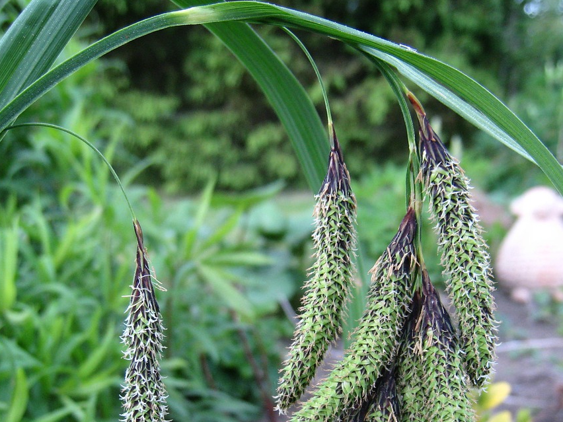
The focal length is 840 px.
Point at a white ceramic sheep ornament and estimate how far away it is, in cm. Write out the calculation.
Position in the image: (540, 248)
Edge pixels: (528, 300), (539, 186)
Apparent span = √((539 − 528)² + (300 − 186)²) = 115 px
True span ≈ 23.0 cm
Depth = focal length × true span / apparent span = 840 × 23.0 / 115 = 168.0 cm
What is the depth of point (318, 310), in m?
0.400
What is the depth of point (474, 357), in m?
0.400
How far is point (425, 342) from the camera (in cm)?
39.5
